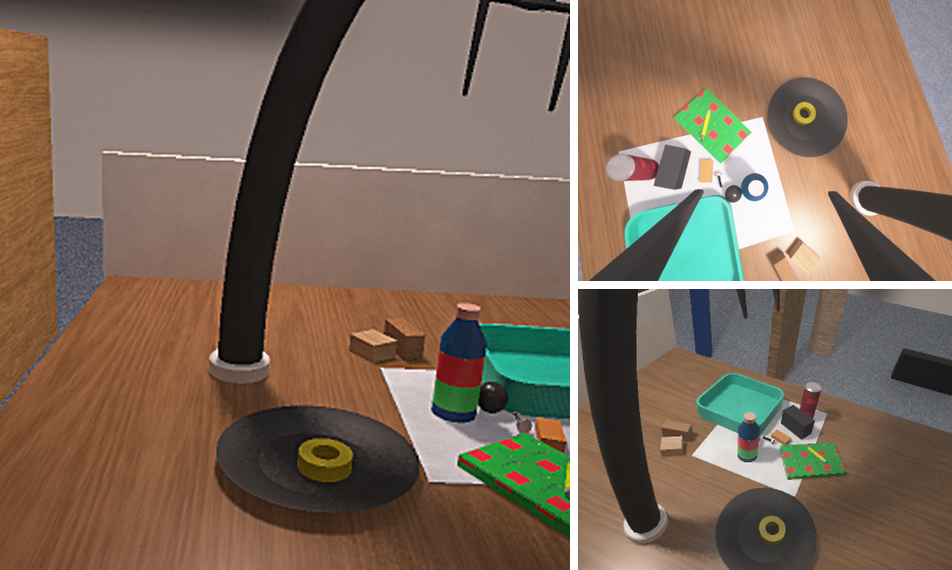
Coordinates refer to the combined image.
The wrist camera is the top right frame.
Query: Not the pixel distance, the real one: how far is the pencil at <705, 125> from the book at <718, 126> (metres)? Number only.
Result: 0.033
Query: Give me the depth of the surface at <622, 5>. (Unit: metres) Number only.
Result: 0.609
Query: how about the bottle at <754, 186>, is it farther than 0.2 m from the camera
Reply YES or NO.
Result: YES
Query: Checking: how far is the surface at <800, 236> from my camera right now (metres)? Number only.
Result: 0.551
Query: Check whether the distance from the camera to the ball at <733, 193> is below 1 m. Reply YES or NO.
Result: YES
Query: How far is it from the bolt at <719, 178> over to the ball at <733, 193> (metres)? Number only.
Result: 0.060
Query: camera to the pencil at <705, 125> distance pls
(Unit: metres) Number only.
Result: 0.549
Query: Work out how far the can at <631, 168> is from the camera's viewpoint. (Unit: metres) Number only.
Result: 0.409
